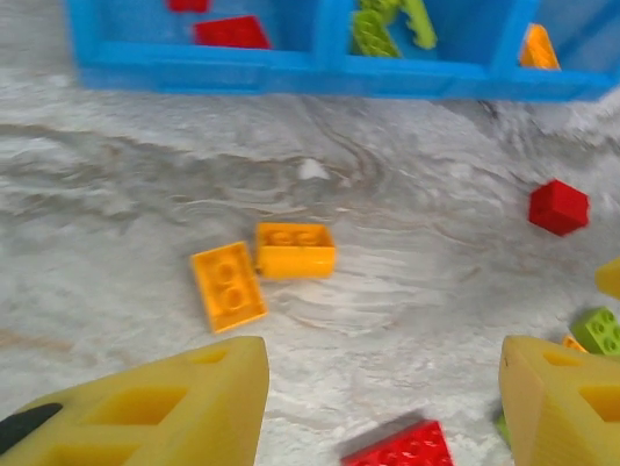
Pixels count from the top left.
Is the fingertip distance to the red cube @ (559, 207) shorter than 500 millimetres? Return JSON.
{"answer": true}
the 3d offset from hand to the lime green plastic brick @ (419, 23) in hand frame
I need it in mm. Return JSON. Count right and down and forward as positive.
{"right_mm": 32, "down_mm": -30, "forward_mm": 363}
